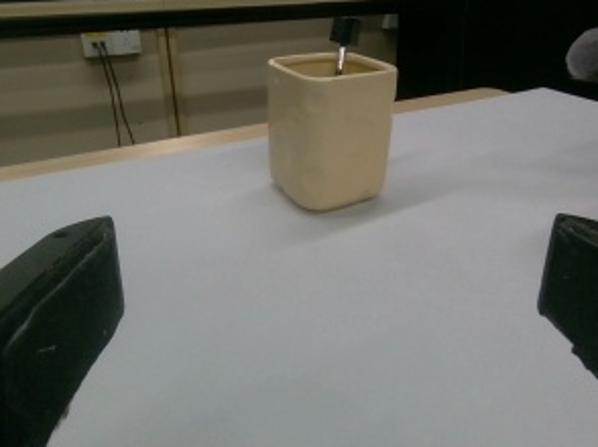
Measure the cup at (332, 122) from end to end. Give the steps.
Real span ≈ 13.4 cm
Edges: (332, 53), (332, 208)
Span in pixels = 208 − 53 = 155 px
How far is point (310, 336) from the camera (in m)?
0.243
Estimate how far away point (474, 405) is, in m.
0.205
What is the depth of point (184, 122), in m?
1.609
